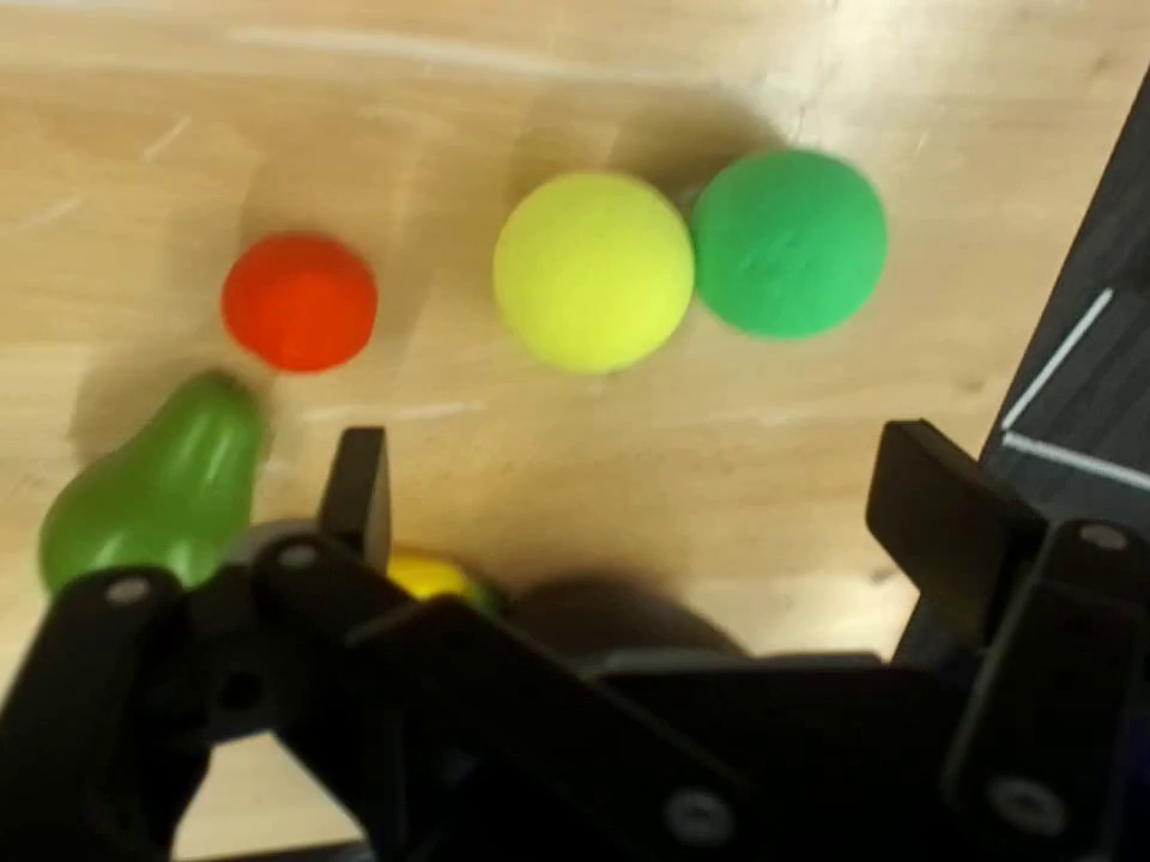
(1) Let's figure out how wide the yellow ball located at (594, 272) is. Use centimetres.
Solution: roughly 6.1 centimetres
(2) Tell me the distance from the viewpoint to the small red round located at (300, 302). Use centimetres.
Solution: It's 25.3 centimetres away.
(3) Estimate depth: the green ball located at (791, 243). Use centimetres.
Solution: It's about 25.7 centimetres away.
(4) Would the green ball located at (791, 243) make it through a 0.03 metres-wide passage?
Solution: no
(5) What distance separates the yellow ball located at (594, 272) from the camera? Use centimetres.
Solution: About 25.6 centimetres.
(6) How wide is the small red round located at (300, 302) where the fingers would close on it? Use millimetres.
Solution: 47 millimetres or so.
